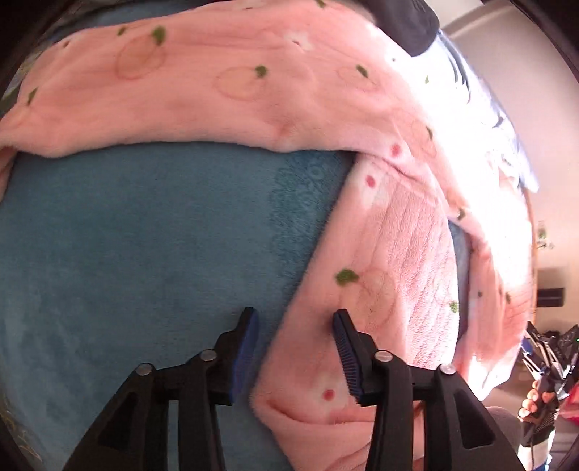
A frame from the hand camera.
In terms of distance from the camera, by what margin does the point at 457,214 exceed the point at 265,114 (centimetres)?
4.7 centimeters
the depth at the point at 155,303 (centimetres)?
10.4 centimeters
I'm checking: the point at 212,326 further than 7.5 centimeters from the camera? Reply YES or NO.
YES
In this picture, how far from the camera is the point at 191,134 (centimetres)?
11.3 centimeters
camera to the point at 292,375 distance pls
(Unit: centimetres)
11.9 centimeters
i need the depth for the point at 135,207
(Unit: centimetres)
10.3 centimeters
